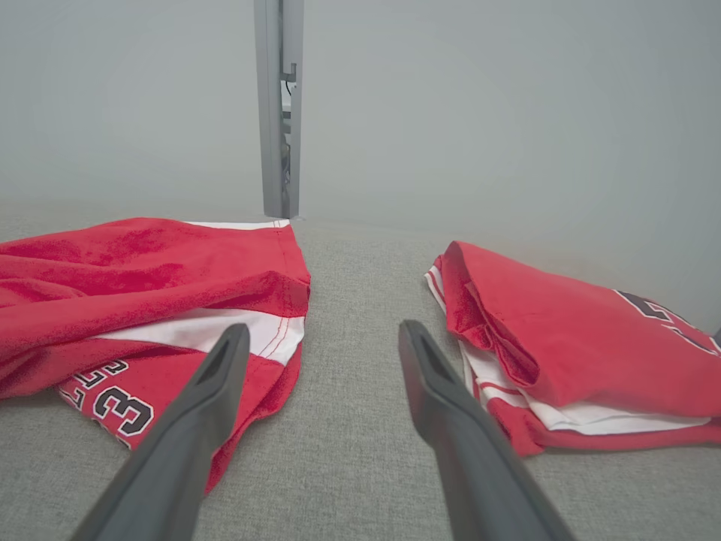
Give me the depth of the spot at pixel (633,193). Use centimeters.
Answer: 69.4 cm
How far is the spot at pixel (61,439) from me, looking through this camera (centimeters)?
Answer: 16.0 cm
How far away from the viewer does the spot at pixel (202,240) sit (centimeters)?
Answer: 32.1 cm
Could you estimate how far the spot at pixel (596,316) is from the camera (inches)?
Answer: 10.2 in
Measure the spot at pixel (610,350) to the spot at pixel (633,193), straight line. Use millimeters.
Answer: 587 mm
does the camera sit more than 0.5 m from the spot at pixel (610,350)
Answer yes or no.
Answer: No
